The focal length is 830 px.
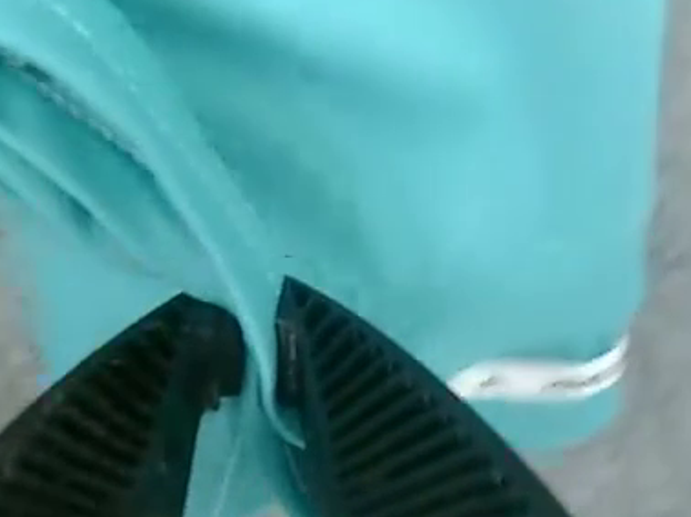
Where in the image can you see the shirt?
(317,35)

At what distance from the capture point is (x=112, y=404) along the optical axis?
10.1 cm

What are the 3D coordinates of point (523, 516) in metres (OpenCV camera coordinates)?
(0.018, 0.026, 0.088)

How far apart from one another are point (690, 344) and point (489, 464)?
129mm

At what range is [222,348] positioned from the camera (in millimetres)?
122

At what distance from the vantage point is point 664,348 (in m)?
0.205

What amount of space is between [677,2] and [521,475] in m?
0.107

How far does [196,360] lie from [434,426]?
0.034m

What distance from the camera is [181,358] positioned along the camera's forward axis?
11.1 centimetres

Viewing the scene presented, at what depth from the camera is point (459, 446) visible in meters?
0.097

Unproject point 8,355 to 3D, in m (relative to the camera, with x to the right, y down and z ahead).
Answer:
(-0.078, 0.022, 0.189)

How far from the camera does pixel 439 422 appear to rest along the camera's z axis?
100 millimetres

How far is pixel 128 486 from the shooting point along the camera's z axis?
0.090m

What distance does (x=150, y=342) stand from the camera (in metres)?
0.113
